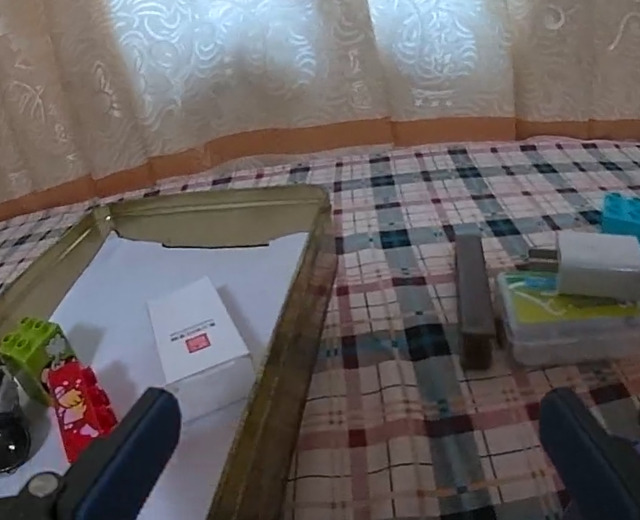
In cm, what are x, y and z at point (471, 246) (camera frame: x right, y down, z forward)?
(8.9, -0.8, 24.5)

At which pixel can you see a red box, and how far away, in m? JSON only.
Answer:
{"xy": [80, 409], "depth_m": 0.158}

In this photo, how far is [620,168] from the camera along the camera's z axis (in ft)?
1.23

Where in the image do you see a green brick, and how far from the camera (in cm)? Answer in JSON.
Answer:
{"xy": [30, 342], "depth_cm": 19.2}

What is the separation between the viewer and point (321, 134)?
1.538 feet

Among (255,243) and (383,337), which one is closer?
(383,337)

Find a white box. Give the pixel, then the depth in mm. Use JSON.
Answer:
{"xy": [200, 342], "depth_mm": 197}

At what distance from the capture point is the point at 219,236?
320 millimetres

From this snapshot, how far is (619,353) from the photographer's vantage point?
17.6cm

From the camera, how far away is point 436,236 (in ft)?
1.00

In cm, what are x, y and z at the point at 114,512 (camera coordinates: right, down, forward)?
(-4.3, 5.0, 6.9)

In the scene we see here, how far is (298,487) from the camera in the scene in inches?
6.21

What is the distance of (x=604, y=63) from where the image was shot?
0.39m

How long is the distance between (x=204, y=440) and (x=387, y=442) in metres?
0.08

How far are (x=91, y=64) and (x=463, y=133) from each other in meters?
0.43

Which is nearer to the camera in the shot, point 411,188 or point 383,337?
point 383,337

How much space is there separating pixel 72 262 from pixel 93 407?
171 millimetres

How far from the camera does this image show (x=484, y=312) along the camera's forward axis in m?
0.20

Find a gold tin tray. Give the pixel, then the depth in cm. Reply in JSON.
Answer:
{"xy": [293, 363], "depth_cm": 17.8}

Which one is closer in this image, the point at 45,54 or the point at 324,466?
the point at 324,466

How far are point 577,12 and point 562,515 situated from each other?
0.49 meters
